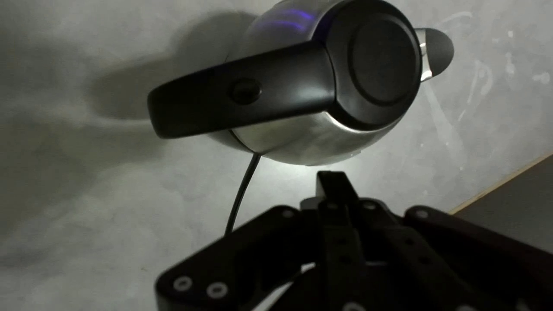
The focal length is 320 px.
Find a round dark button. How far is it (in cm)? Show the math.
Pixel: (244, 92)
Opposite edges: (229, 91), (261, 91)
Size in the image = 261 - 229 = 32 px
Physical size ~ 1.8 cm
Depth = focal length * physical size / size in the image = 320 * 1.8 / 32 = 18.0 cm
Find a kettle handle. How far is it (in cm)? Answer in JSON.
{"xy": [273, 85], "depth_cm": 17.7}
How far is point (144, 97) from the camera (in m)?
0.373
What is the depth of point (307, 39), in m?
0.193
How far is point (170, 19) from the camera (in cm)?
37.3
